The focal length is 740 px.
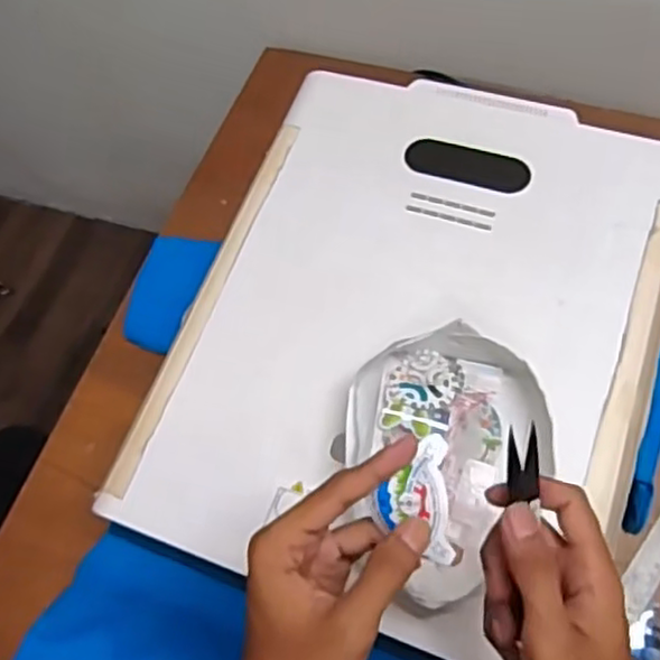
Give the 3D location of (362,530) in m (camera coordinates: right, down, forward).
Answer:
(0.018, 0.110, 0.414)

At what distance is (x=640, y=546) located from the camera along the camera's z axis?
71.6cm

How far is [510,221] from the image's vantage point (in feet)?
2.256

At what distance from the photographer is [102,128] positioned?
205.6cm

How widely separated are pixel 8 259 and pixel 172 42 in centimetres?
76.9

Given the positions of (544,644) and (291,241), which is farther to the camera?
(291,241)

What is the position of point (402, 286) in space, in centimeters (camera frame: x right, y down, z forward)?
(6.7, -4.0, 67.7)

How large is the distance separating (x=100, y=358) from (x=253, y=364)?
265 millimetres

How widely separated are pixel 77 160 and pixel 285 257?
61.61 inches

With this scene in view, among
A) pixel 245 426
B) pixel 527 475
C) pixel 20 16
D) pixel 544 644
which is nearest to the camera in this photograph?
pixel 544 644

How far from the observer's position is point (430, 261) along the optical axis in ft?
2.233

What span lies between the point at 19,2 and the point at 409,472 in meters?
2.015

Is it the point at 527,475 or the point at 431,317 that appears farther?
the point at 431,317

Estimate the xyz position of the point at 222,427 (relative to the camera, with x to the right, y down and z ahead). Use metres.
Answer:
(-0.094, 0.085, 0.647)

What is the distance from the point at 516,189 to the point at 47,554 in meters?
0.603

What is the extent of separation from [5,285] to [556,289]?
5.222ft

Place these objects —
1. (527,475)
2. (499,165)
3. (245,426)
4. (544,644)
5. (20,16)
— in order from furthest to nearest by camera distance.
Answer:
(20,16)
(499,165)
(245,426)
(527,475)
(544,644)

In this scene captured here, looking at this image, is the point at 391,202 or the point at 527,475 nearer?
the point at 527,475

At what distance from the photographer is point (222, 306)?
2.240 ft

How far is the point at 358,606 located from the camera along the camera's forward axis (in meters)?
0.358

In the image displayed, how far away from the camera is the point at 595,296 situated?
647mm

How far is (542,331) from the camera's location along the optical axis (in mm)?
639

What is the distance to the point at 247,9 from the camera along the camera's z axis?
7.084 feet
